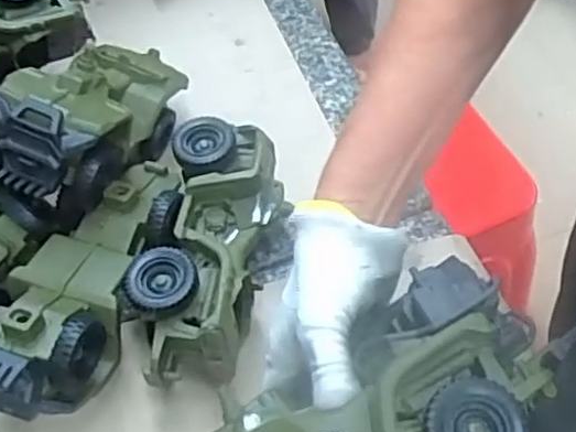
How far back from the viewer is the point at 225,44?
0.67 m

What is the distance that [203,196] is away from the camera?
0.50 m

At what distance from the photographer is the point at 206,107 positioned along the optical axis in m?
0.62

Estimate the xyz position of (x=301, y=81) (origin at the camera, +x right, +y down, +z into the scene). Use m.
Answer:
(0.012, -0.120, 0.644)

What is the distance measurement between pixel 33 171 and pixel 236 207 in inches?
5.33

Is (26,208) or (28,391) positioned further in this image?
(26,208)

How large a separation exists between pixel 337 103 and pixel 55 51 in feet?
0.78

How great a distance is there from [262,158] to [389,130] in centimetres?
14.4

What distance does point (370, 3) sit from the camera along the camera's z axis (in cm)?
140.0

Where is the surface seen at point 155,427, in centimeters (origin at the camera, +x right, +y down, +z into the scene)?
(-8.7, 13.9, 48.0)

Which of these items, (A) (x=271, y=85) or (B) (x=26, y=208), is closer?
(B) (x=26, y=208)

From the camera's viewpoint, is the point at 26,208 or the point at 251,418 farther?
the point at 26,208

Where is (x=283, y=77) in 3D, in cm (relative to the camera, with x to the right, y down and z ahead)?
(-0.4, -12.3, 64.5)

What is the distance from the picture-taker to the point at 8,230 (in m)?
0.48

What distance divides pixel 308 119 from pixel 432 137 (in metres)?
0.25

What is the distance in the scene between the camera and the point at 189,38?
67.3 cm

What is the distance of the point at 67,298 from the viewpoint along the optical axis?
45.0cm

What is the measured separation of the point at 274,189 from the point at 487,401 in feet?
0.83

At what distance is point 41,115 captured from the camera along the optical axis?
44.8 cm

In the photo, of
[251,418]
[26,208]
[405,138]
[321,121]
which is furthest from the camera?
[321,121]

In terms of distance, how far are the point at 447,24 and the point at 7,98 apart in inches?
10.69

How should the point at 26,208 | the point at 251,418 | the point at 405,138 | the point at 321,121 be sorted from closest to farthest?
the point at 251,418, the point at 405,138, the point at 26,208, the point at 321,121

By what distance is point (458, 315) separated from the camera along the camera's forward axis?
0.33m
